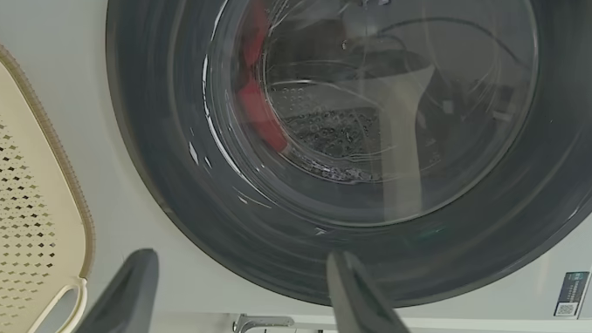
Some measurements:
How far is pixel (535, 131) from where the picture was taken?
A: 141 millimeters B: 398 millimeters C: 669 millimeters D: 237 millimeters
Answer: B
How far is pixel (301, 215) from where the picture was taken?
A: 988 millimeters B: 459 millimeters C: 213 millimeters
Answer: B
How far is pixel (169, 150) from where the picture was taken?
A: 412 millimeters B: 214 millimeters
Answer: A
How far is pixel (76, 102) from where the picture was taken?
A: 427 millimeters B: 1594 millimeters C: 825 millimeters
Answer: A
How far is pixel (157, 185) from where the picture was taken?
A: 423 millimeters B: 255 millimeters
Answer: A
